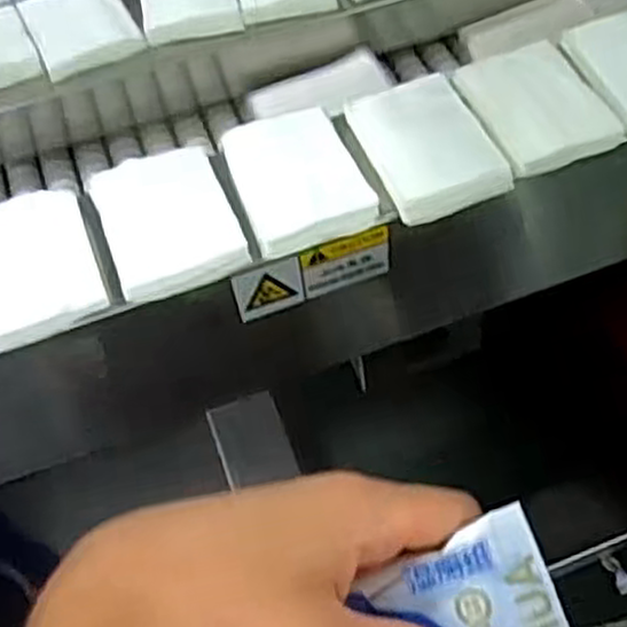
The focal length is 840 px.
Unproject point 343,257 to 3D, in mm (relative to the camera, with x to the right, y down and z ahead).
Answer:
(19, -36, 528)

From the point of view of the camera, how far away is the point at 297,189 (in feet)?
1.691

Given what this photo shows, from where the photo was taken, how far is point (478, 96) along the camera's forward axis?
54.0cm

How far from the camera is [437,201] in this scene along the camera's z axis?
50.5cm

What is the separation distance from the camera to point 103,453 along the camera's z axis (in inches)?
46.20

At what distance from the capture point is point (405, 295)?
3.949 ft

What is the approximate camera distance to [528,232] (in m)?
1.029

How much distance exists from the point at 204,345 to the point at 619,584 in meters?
0.727

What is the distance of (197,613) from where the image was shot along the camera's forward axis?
0.282 meters

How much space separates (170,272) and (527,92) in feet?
0.846

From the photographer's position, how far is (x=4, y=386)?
1.080 meters

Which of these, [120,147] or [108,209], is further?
[120,147]

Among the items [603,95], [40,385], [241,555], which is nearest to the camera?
[241,555]

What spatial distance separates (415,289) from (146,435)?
0.438m

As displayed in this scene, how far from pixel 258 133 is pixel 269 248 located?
0.303 feet

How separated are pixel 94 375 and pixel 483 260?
55.4 cm

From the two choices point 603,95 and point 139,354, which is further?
point 139,354

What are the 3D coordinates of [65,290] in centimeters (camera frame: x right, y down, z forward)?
(-14.3, -1.3, 48.4)

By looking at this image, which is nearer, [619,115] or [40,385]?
[619,115]

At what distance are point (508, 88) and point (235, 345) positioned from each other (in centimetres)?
79.0

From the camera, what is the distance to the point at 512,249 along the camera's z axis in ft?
3.448

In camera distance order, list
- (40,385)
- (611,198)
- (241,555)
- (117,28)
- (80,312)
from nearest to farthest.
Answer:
1. (241,555)
2. (80,312)
3. (117,28)
4. (611,198)
5. (40,385)

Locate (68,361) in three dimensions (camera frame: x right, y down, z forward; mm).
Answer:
(-334, 65, 1144)
